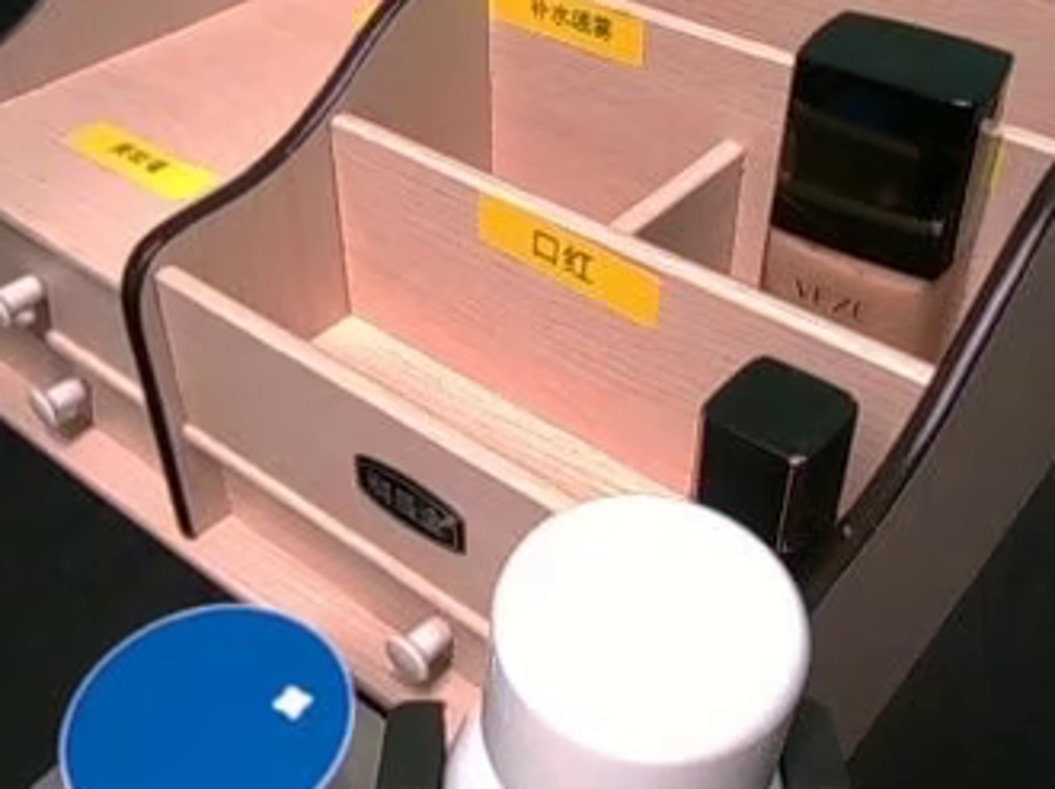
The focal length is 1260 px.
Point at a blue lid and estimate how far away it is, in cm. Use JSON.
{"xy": [206, 733], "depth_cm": 22.8}
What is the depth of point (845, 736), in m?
0.271
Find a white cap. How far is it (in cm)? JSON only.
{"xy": [653, 640], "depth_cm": 13.0}
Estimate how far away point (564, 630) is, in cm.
13.1
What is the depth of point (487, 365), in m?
0.312
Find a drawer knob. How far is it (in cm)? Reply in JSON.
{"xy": [417, 653], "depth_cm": 27.8}
